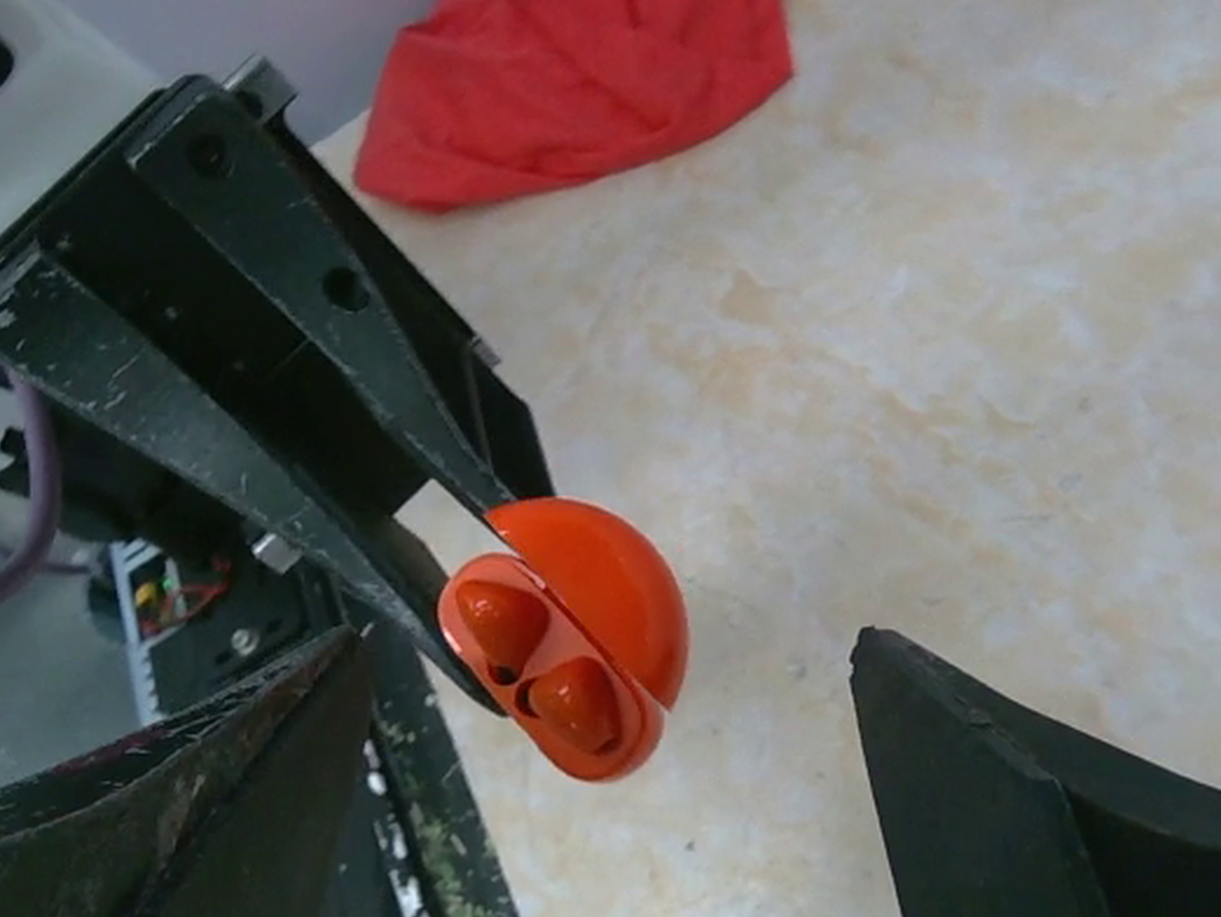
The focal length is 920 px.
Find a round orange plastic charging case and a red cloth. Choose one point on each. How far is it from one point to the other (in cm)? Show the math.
Round orange plastic charging case: at (571, 630), depth ~ 15.3 cm
Red cloth: at (560, 69), depth ~ 55.1 cm
Gap across the image ~ 29.4 cm
Depth gap = 55.1 - 15.3 = 39.8 cm
Distance = sqrt(gap across the image**2 + depth gap**2) = sqrt(29.4**2 + 39.8**2) = 49.5 cm
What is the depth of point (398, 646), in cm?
48.9
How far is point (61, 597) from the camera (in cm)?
57.2
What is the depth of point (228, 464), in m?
0.176
